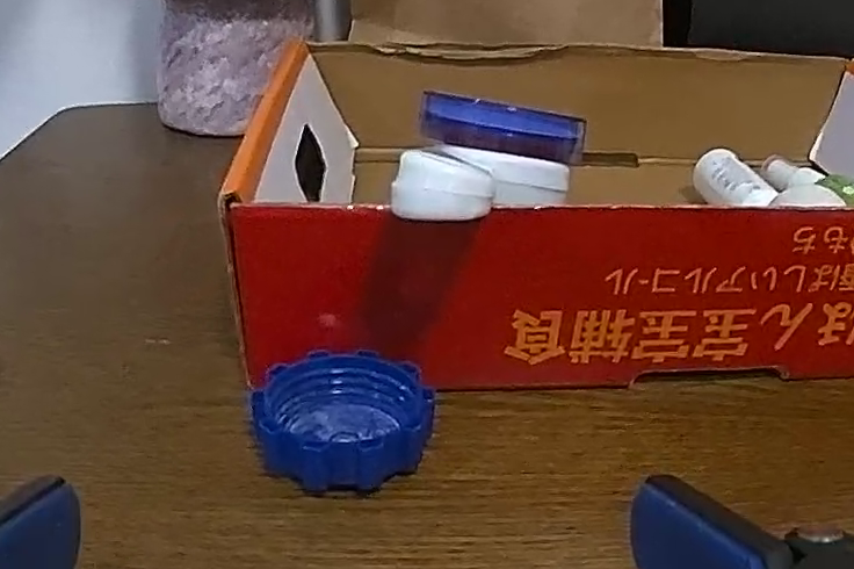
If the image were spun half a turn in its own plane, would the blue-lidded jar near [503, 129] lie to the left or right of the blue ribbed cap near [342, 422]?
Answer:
left
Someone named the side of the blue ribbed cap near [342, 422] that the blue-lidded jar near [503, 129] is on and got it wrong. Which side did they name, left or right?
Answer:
left
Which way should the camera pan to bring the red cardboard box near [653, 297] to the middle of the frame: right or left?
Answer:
right
